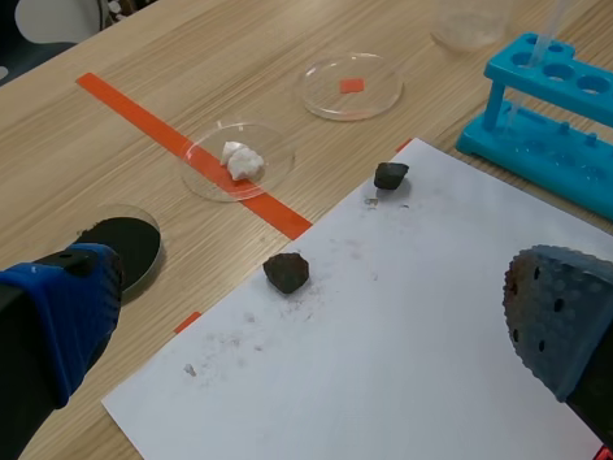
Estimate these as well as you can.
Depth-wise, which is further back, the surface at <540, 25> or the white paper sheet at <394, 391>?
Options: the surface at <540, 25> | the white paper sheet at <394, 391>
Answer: the surface at <540, 25>
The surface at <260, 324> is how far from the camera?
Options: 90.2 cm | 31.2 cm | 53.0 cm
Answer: 31.2 cm
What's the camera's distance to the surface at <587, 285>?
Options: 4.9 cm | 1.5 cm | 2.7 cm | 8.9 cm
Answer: 8.9 cm
